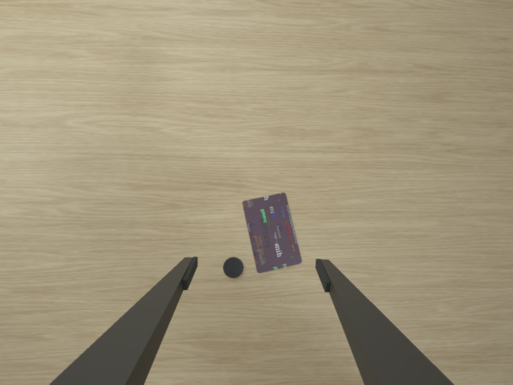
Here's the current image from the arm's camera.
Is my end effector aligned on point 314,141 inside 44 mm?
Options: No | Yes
No
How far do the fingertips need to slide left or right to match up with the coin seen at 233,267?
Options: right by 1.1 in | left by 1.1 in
left by 1.1 in
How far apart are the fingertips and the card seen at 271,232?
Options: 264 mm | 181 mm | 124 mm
181 mm
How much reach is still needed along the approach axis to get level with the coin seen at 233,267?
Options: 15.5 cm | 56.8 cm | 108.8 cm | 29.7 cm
15.5 cm
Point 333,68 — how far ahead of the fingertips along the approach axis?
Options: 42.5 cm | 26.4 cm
26.4 cm
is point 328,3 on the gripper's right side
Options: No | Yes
Yes
